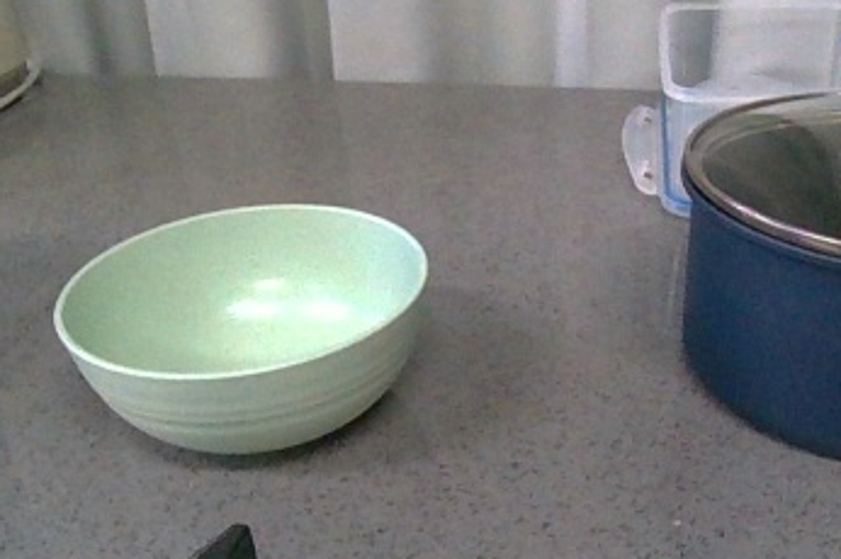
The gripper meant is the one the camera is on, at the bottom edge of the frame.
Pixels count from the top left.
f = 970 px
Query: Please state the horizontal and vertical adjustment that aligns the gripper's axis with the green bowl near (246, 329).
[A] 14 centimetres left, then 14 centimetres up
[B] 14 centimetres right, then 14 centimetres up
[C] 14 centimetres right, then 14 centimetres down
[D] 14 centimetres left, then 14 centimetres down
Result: D
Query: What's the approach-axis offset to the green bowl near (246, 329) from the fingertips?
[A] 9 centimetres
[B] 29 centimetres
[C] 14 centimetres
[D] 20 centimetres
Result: B
